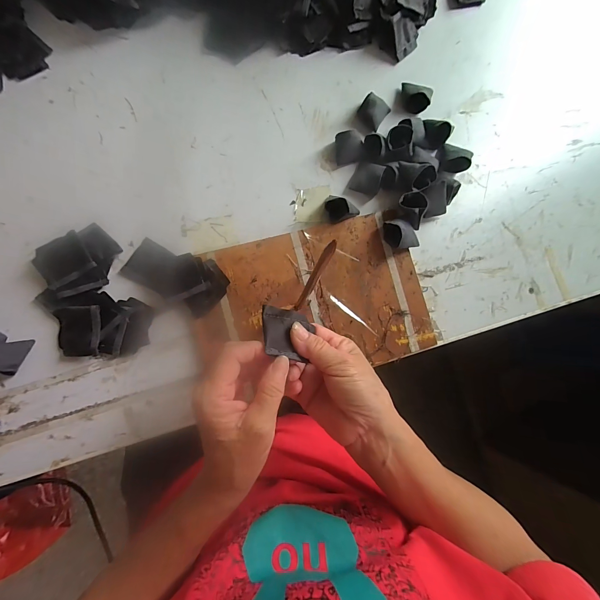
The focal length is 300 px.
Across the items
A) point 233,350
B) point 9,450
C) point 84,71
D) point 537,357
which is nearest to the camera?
point 233,350

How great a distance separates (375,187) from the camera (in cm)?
37.1

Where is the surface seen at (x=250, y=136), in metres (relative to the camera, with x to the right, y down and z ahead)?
(-0.063, -0.207, 0.382)

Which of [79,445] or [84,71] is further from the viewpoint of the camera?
[84,71]

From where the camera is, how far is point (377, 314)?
1.187ft

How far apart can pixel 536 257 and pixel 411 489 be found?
0.345 m

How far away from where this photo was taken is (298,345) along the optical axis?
247mm

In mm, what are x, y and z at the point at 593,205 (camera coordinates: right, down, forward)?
(405, -131, 417)

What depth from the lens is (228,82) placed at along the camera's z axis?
1.270 ft

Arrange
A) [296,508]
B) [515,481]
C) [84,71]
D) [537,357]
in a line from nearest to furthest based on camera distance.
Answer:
[296,508] < [84,71] < [537,357] < [515,481]

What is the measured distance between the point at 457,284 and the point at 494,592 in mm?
294

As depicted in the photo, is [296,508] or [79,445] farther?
[79,445]

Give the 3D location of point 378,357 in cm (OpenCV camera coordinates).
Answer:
(9.3, 6.7, 35.5)

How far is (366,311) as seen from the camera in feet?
1.185

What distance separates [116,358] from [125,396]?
0.146 feet

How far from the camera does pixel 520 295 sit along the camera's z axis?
39.3 cm

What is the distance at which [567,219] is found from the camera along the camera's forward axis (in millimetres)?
408

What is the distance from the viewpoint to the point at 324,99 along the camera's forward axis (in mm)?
398

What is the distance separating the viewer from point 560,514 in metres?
0.712

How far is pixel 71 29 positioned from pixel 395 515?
2.133 feet

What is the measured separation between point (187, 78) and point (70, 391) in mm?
398

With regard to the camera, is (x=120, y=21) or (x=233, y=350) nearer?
(x=233, y=350)

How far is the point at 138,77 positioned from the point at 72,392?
385 mm
